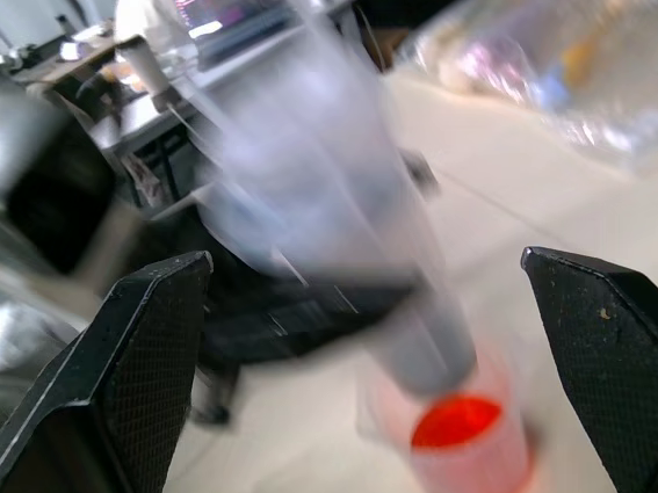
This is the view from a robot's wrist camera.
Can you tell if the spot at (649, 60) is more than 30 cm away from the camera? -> Yes
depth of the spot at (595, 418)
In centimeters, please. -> Approx. 7.8 cm
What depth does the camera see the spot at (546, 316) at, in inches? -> Approx. 3.7 in
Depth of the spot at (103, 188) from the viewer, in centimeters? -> Approx. 13.2 cm
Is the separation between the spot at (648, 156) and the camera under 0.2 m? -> No
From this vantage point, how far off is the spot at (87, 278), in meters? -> Approx. 0.133 m
